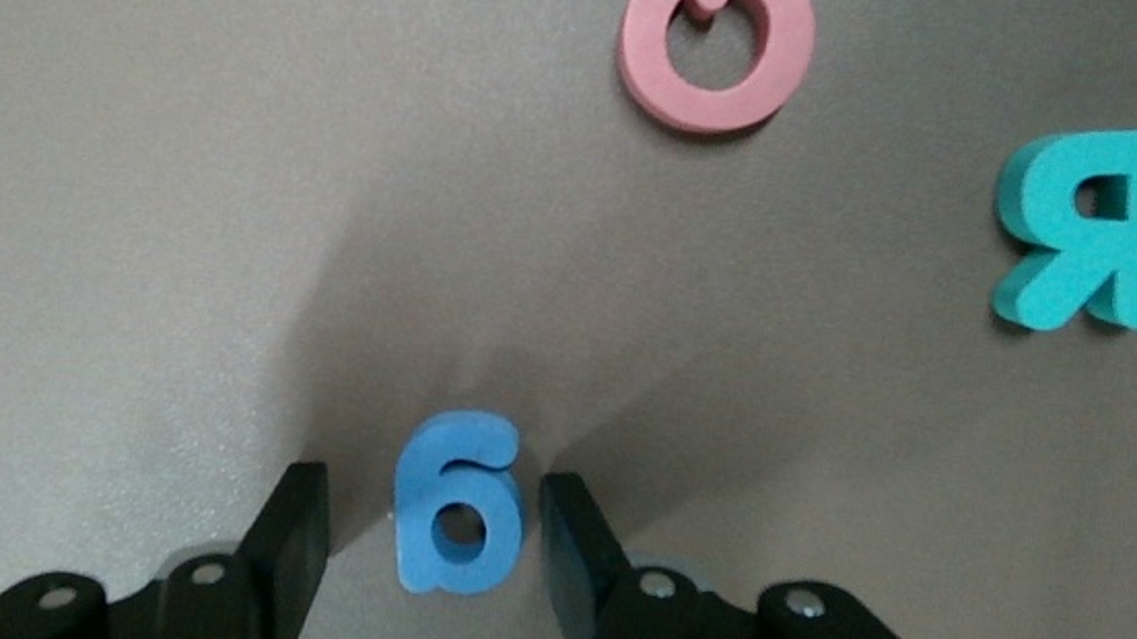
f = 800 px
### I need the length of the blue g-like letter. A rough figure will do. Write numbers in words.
three centimetres

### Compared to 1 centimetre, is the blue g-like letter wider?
yes

